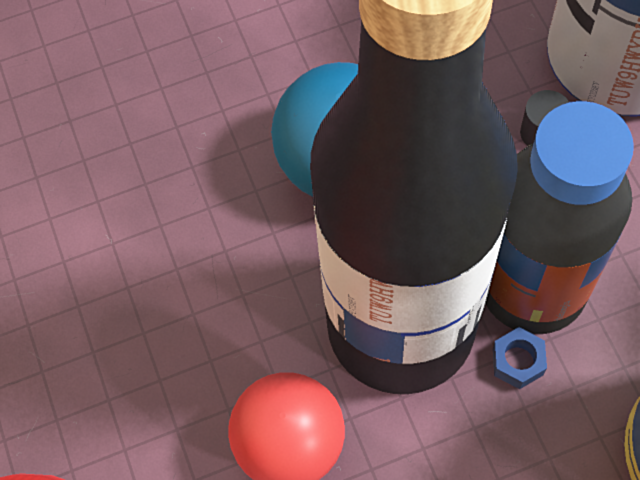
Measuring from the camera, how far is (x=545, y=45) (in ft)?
1.637

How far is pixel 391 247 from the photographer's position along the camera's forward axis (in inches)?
12.17

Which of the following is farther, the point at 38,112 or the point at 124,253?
the point at 38,112

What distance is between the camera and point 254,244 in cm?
46.5

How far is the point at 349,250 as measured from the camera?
324 mm

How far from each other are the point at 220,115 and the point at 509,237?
6.41 inches

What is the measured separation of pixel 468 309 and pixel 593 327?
9.6 cm

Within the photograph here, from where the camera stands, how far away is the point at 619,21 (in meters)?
0.421

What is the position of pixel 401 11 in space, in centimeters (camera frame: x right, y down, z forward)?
(1.7, -4.8, 23.3)

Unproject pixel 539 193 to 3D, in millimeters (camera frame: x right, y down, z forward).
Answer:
(71, -15, 359)

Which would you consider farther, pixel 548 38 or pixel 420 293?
pixel 548 38

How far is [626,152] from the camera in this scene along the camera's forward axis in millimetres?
344

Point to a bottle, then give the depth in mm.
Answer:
[411, 194], 293 mm

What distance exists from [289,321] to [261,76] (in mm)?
117

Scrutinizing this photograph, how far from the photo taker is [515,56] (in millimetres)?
497

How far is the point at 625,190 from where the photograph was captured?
366 millimetres

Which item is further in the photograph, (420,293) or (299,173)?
(299,173)

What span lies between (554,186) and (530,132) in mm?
125
